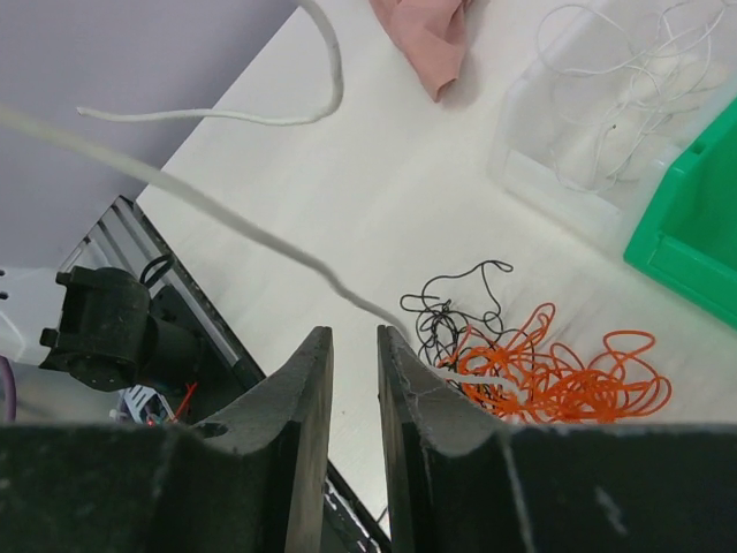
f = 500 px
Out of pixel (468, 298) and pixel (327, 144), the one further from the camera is pixel (327, 144).
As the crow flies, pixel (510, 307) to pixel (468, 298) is 3cm.
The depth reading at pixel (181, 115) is 67cm.
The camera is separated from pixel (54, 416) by 56cm.
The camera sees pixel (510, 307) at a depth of 37cm.
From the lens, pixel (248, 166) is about 57cm away.
